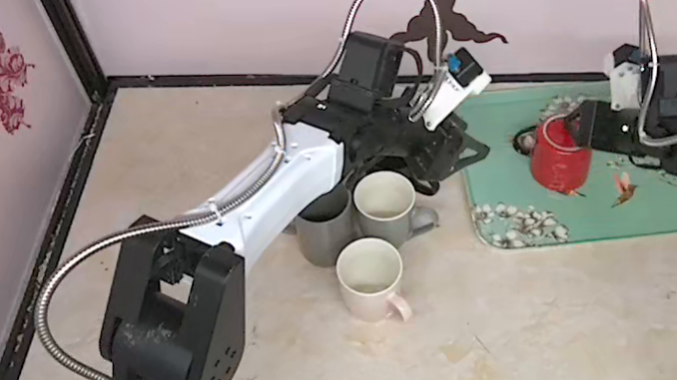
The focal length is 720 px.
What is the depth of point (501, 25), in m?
1.217
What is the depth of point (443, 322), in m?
0.954
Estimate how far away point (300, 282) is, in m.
0.992
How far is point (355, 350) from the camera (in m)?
0.926
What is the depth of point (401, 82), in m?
0.773
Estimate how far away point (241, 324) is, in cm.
55.8
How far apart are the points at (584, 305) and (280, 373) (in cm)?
40.8
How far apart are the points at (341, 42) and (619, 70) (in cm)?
42.3
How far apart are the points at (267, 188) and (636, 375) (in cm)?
57.3
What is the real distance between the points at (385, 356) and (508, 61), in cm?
56.0
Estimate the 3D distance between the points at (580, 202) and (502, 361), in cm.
27.9
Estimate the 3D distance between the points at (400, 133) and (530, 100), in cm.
47.0
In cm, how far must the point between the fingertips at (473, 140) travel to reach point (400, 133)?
14.3
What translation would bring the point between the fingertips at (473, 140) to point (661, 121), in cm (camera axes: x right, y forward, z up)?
21.4, -5.9, 2.2
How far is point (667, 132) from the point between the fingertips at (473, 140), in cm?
22.8
